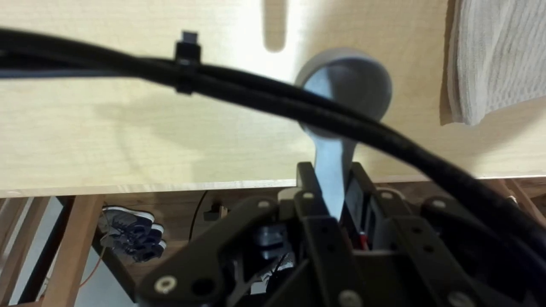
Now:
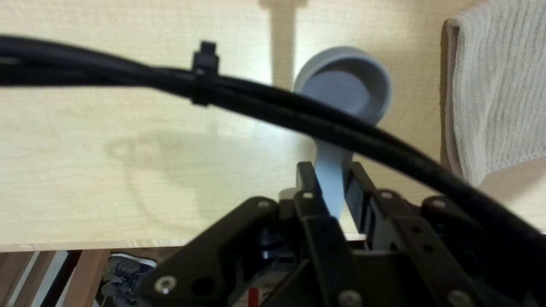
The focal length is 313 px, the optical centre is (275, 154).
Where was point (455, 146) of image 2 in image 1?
[457, 82]
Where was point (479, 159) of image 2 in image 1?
[480, 96]
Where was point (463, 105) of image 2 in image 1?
[470, 35]
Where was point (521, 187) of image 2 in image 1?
[518, 129]
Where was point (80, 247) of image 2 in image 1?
[70, 193]
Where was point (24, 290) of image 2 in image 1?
[20, 238]
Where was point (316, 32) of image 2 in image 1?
out of view
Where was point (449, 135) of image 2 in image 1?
[451, 71]
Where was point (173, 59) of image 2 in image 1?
out of view
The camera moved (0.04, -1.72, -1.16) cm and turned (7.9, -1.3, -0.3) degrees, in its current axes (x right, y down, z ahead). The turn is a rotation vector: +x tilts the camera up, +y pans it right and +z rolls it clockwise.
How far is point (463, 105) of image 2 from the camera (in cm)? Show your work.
Same point in image 1: (470, 35)
Lens distortion: small
Without the rotation = (470, 35) rotated by (-7.9, 1.3, 0.3) degrees = (472, 82)
Disparity in y = 82 - 105 = -23 px
Pixels from centre = 82 - 154 = -72 px
Depth = (focal length · move down - pixels from centre · move ahead) / disparity = (313 · (-1.72) - (-72) · (-1.16)) / (-23) = (-538.36 - 83.52) / (-23) = -621.88 / (-23) = 27.0 cm
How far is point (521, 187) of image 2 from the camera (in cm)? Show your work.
Same point in image 1: (518, 129)
Lens distortion: small
Without the rotation = (518, 129) rotated by (-7.9, 1.3, 0.3) degrees = (529, 173)
Disparity in y = 173 - 187 = -14 px
Pixels from centre = 173 - 154 = 19 px
Depth = (focal length · move down - pixels from centre · move ahead) / disparity = (313 · (-1.72) - 19 · (-1.16)) / (-14) = (-538.36 - (-22.04)) / (-14) = -516.32 / (-14) = 36.9 cm
